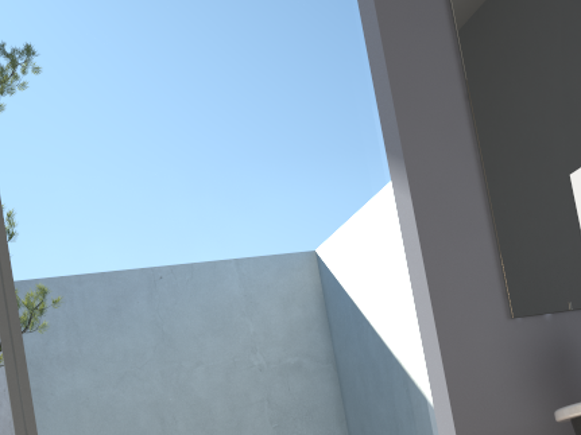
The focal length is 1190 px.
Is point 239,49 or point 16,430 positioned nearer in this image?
point 16,430

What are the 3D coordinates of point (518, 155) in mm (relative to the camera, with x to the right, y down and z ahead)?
(531, -147, 2788)

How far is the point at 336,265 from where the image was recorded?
2736 millimetres

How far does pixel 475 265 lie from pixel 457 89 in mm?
420

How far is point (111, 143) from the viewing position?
2684 millimetres

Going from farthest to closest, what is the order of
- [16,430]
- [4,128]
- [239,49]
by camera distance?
[239,49] → [4,128] → [16,430]

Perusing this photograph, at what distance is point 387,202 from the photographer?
2.81 meters

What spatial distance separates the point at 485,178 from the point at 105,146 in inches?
33.3

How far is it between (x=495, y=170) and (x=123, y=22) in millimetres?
888

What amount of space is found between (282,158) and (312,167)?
7cm

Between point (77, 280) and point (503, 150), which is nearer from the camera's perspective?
point (77, 280)

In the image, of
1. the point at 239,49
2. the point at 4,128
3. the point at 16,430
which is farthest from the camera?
the point at 239,49

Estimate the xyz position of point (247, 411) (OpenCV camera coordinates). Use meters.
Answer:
(-0.10, 0.42, 2.59)

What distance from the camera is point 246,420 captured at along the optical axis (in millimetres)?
2584

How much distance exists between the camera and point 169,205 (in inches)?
105

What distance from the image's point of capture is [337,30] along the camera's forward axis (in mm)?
2899

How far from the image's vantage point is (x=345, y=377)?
2.67 meters

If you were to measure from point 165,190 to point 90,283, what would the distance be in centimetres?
26

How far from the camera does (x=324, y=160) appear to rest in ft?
9.18

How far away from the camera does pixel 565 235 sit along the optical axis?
109 inches

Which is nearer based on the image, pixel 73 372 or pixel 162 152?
pixel 73 372

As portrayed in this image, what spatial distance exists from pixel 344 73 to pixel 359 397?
2.52 ft

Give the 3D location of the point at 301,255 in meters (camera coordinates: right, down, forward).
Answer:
(0.02, 0.09, 2.72)
